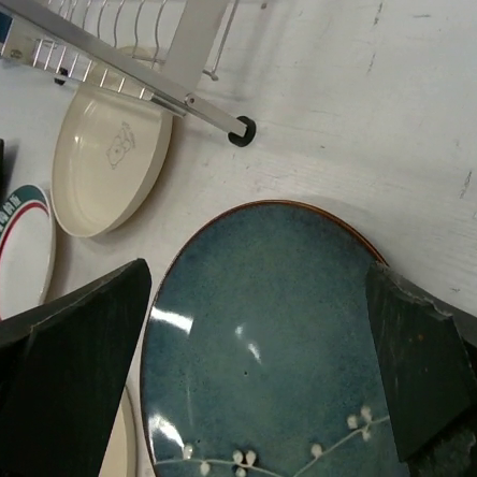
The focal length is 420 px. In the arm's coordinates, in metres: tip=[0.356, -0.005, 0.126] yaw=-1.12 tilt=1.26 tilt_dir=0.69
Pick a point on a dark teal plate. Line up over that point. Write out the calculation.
Dark teal plate: pixel (274, 337)
Spot straight below the gripper: (380, 302)
Gap right in the image: about -0.069 m
Gap up in the image: about -0.019 m
Image right, in the arm's axes = (cos(yaw), sin(yaw)) = (cos(-1.12), sin(-1.12)) = (0.436, -0.900)
Image up, in the arm's axes = (-sin(yaw), cos(yaw)) = (0.900, 0.436)
Move = gap right * image right + gap up * image up = -0.069 * (0.436, -0.900) + (-0.019) * (0.900, 0.436) = (-0.047, 0.054) m
Goal = tip + move = (0.356, -0.005) + (-0.047, 0.054) = (0.309, 0.049) m
Distance to move = sqrt((-0.047)^2 + 0.054^2) = 0.072 m
Already lined up (within 0.02 m)? 0.072 >= 0.02, so no
